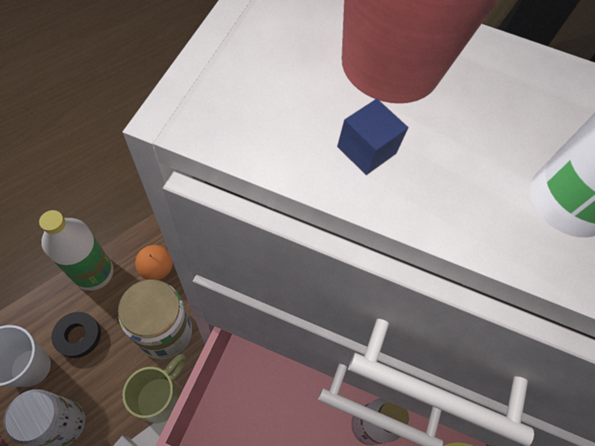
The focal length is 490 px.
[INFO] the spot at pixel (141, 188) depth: 178.4 cm
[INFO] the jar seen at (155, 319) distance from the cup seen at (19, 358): 26.9 cm
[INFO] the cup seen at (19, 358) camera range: 75.8 cm
